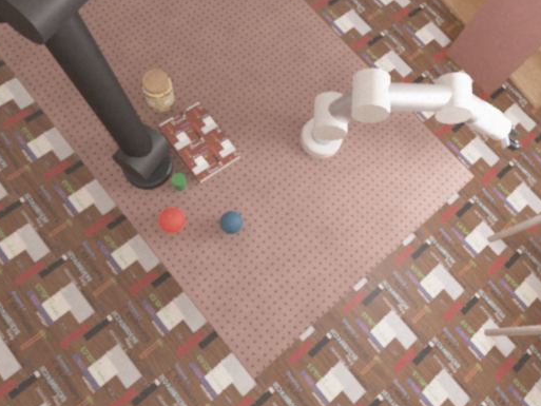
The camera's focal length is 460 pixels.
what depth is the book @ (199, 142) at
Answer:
1.19 m.
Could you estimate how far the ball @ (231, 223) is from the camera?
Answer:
1.10 m.
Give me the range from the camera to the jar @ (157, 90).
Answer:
1.14 m.
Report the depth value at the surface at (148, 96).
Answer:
1.16 m.
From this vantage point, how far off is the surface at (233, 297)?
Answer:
1.11 m.
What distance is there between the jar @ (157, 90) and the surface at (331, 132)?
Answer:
0.44 m.
